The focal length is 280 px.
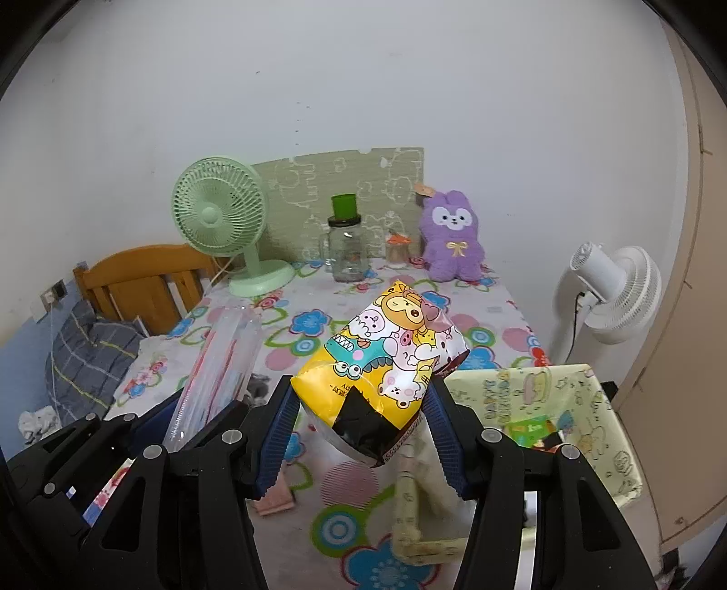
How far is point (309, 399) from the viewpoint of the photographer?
9.9 cm

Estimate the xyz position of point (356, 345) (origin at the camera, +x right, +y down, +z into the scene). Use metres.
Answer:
(-0.002, 0.013, 0.110)

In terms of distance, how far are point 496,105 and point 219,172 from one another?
24.99 inches

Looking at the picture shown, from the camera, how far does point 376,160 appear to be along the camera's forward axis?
1.953ft

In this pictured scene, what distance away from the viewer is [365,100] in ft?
1.686

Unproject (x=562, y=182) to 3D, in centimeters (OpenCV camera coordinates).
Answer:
(54.1, -34.6, 54.9)

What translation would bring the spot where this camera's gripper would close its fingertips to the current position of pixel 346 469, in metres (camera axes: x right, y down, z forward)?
(-0.017, 0.130, 0.130)

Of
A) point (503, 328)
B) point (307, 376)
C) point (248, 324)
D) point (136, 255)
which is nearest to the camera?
point (307, 376)

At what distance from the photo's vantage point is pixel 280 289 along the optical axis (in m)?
0.617

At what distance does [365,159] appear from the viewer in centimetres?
59.6

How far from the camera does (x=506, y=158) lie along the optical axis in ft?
1.800

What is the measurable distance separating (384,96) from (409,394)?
0.662m

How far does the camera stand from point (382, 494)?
0.232 m

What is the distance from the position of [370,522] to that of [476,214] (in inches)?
26.79

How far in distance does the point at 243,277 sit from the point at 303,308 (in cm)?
22.5

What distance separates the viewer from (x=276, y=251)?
741mm

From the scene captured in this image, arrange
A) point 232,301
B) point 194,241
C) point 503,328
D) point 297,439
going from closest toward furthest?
point 297,439, point 503,328, point 194,241, point 232,301

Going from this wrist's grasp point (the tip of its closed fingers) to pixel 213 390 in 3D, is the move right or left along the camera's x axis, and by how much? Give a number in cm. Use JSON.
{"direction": "left", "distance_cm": 7.0}

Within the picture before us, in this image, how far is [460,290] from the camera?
1.785 ft

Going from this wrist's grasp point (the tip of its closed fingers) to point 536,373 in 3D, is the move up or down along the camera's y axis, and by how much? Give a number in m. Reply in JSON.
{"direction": "down", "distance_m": 0.022}

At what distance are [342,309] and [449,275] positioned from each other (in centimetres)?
23.9

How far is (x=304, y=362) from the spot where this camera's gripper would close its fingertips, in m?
0.294

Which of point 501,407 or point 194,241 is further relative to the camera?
point 194,241

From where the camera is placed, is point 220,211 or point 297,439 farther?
point 220,211

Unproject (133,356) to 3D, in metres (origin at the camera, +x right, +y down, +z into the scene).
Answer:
(-0.795, 0.159, 0.728)

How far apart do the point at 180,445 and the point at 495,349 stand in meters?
0.410

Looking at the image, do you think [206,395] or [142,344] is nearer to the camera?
[206,395]
